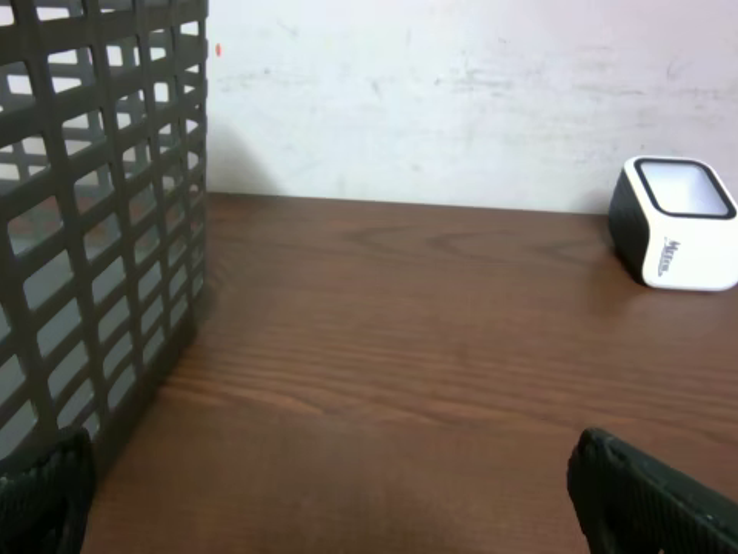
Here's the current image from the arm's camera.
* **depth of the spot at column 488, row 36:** 19.8 inches
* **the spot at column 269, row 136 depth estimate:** 22.2 inches
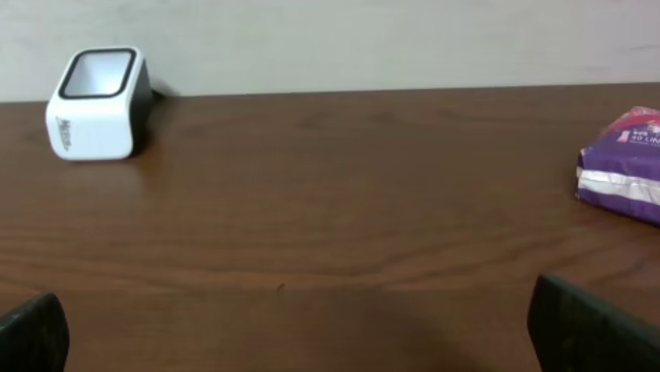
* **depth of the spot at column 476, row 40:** 22.5 inches
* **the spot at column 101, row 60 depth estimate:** 18.4 inches
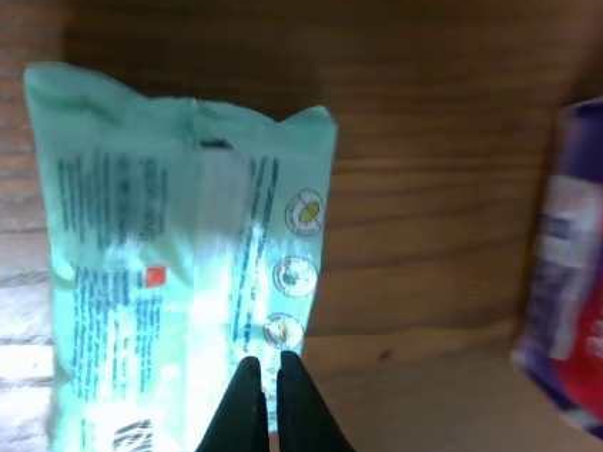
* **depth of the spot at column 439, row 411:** 8.6 inches
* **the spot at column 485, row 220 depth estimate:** 7.6 inches
